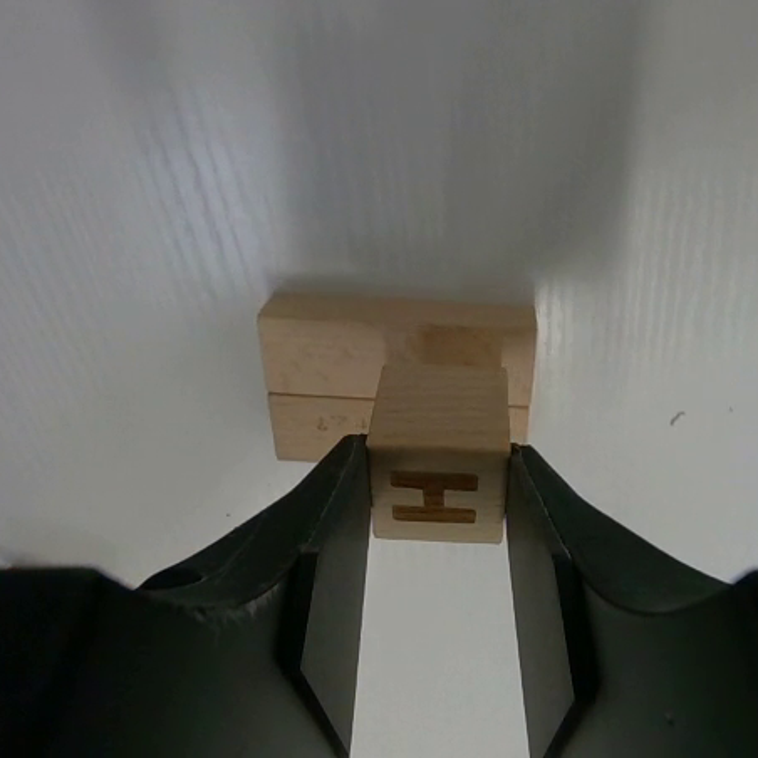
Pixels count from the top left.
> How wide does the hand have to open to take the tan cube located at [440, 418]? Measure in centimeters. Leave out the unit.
2.9
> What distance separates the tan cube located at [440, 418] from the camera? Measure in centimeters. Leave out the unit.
14.3
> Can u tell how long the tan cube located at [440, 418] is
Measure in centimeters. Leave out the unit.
4.0
